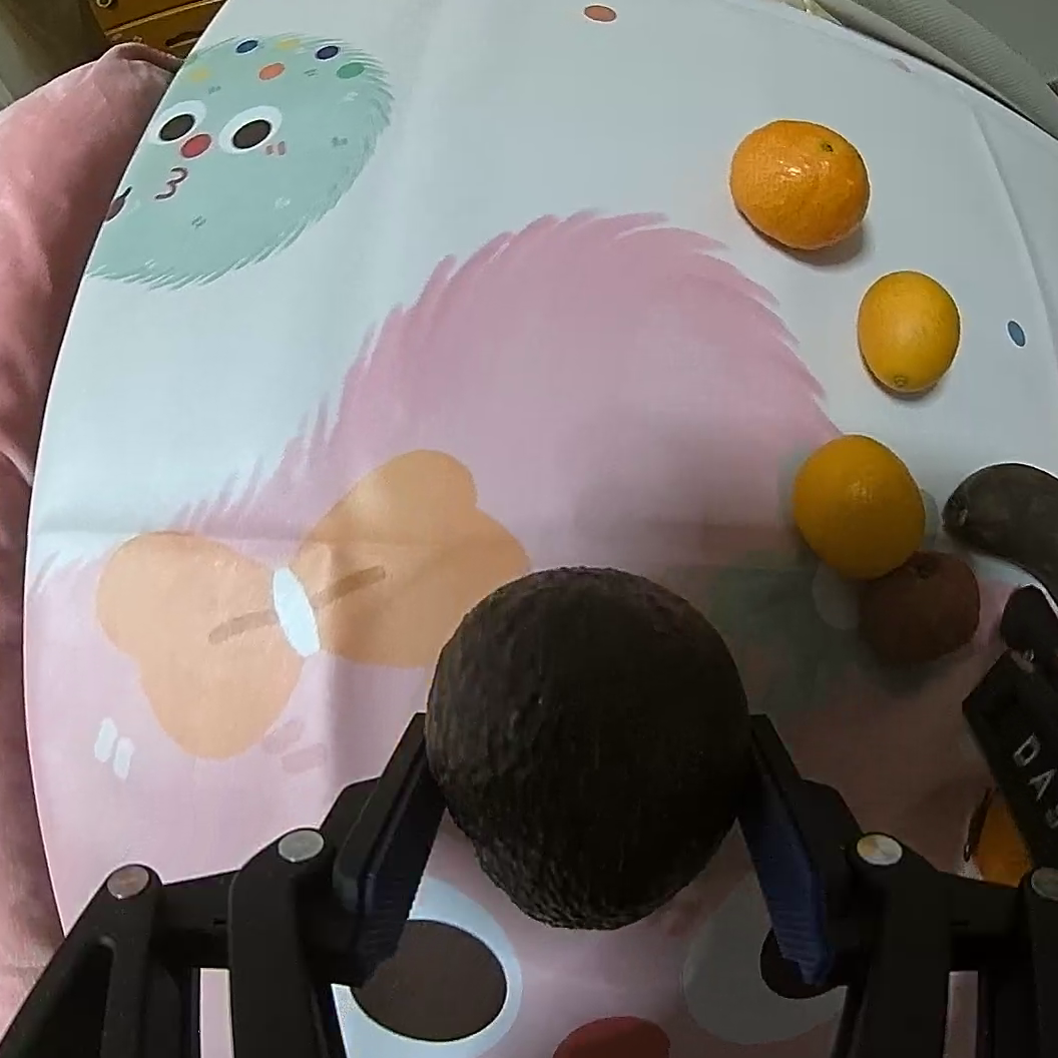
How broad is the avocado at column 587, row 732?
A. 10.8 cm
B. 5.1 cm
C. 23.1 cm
B.
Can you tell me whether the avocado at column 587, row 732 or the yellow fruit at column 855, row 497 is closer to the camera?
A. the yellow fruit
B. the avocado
B.
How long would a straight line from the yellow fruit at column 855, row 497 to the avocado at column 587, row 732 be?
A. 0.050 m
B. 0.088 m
B.
